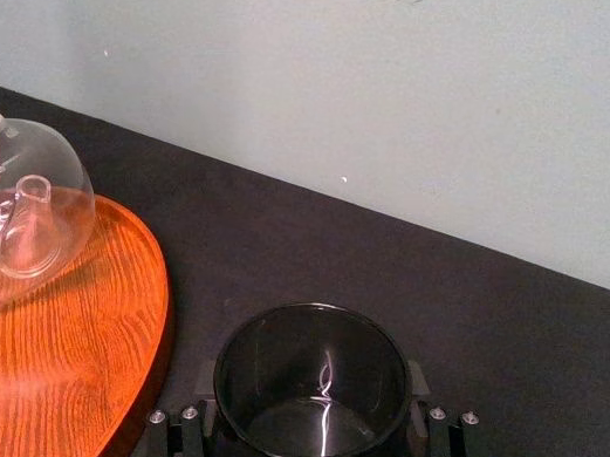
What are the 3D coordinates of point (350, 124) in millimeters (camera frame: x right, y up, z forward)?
(35, 80, 357)

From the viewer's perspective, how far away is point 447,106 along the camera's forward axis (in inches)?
12.11

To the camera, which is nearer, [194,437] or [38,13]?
[194,437]

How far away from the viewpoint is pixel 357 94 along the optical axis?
34.2cm

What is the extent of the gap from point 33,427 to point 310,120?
0.279 meters

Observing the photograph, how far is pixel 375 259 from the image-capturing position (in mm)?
319

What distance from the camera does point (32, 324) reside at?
0.263 m

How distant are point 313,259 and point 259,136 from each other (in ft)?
0.490

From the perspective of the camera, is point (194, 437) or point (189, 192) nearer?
point (194, 437)

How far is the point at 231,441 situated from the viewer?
0.499ft

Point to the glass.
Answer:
(312, 377)

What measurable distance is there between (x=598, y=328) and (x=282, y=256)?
196 millimetres

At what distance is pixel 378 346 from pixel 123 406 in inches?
4.75

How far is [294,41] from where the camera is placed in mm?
352

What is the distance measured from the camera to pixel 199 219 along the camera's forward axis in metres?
0.365

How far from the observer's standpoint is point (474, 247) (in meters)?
0.329

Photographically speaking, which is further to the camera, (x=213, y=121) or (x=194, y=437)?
(x=213, y=121)

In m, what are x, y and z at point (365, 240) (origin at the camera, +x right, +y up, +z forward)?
(0.044, -0.009, 0.337)
